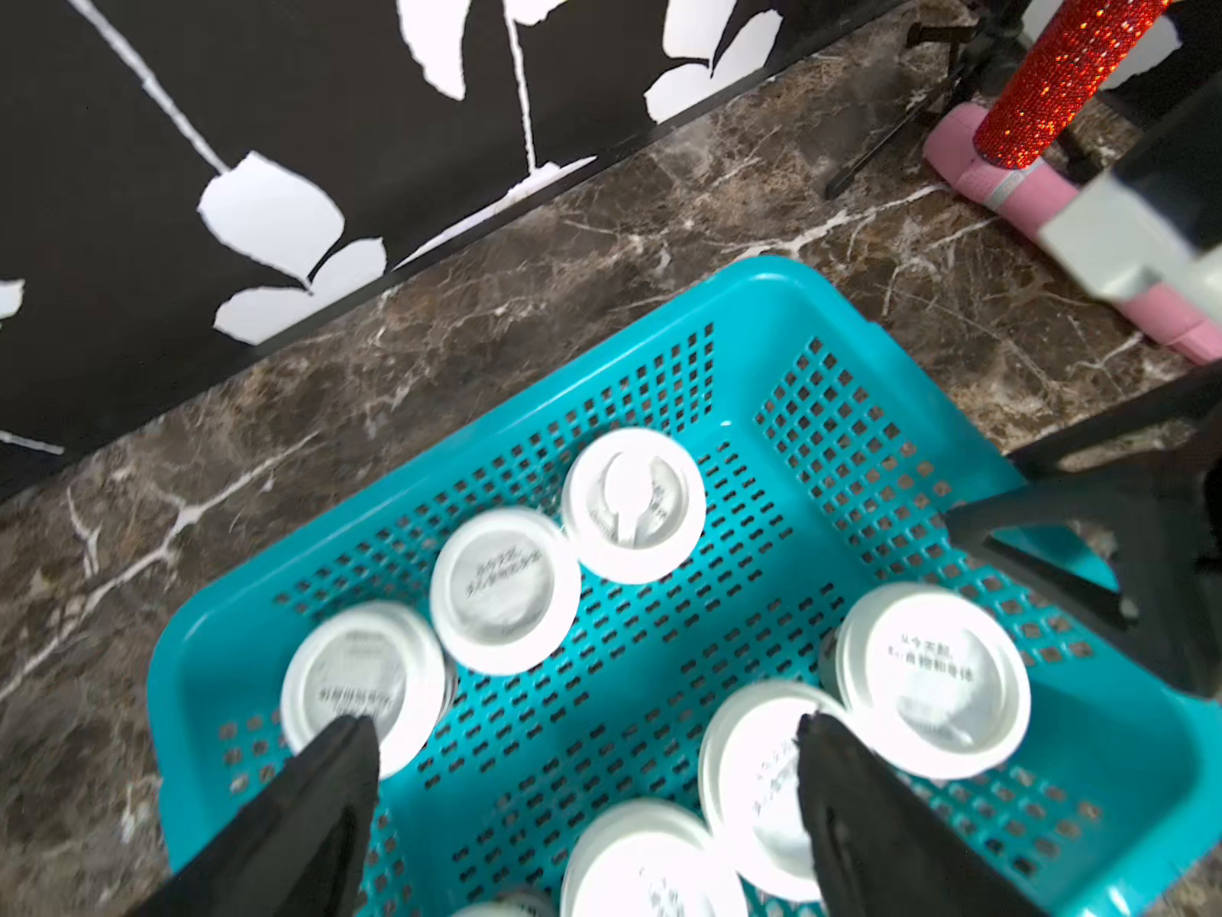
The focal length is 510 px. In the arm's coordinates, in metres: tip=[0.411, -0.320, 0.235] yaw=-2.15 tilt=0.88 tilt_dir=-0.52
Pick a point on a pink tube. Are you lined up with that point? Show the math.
Pink tube: pixel (1015, 187)
Going straight down, the gripper lands at: (616, 701)
Offset right in the picture: about 0.282 m
Offset up in the picture: about 0.298 m
Picture right, in the arm's axes = (cos(yaw), sin(yaw)) = (cos(-2.15), sin(-2.15)) = (-0.547, -0.837)
Picture up, in the arm's axes = (-sin(yaw), cos(yaw)) = (0.837, -0.547)
Move = offset right * picture right + offset up * picture up = 0.282 * (-0.547, -0.837) + 0.298 * (0.837, -0.547) = (0.095, -0.399) m
New position = tip + move = (0.411, -0.320) + (0.095, -0.399) = (0.506, -0.719) m
Distance to move = sqrt(0.095^2 + (-0.399)^2) = 0.410 m
Lined up (within 0.02 m)? 0.410 >= 0.02, so no
